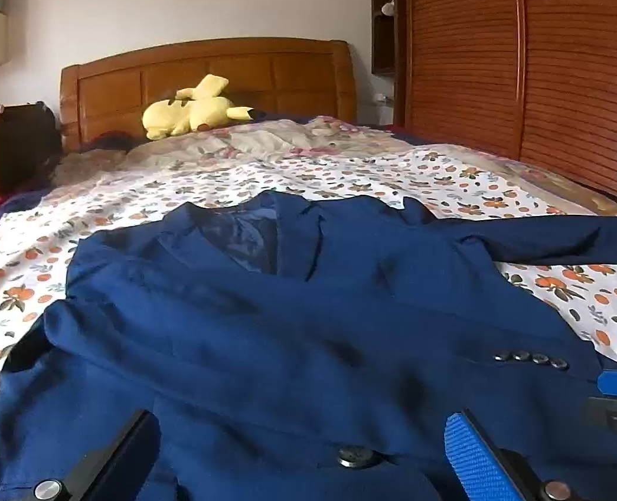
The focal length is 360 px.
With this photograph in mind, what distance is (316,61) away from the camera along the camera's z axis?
68.38 inches

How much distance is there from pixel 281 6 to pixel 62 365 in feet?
6.530

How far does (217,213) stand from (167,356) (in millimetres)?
357

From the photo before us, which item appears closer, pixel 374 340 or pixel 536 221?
pixel 374 340

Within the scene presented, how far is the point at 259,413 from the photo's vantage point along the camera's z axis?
0.185 m

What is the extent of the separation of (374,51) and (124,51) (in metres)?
1.329

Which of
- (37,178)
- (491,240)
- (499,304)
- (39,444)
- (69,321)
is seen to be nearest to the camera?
(39,444)

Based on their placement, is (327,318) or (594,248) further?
(594,248)

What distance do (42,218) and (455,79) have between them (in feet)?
4.650

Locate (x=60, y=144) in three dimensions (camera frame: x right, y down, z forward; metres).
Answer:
(-1.169, -0.564, 1.406)

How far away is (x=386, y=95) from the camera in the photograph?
78.43 inches

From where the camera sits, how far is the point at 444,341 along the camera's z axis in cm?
24.4

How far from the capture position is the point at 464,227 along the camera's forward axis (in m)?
0.415

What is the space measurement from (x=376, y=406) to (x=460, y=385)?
2.48 inches

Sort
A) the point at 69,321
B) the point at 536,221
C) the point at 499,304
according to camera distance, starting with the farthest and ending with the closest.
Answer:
the point at 536,221
the point at 499,304
the point at 69,321

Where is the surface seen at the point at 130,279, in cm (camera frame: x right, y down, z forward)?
(-16.2, 2.2, 30.3)

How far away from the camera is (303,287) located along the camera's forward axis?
31.9 centimetres

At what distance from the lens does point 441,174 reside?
796 mm

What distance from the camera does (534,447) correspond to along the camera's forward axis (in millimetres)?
140

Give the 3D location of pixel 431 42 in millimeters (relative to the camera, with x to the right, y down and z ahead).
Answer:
(509, -906, 1303)

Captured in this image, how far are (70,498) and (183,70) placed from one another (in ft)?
6.031

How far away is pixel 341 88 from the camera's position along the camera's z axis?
5.916ft

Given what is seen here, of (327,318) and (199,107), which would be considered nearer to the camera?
(327,318)
